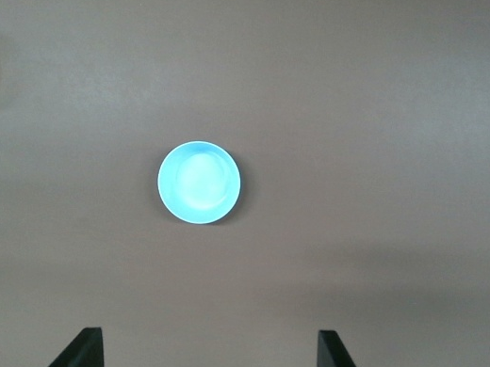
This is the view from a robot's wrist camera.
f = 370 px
From the end effector fingertips to the blue bowl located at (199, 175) it is 42.3cm.
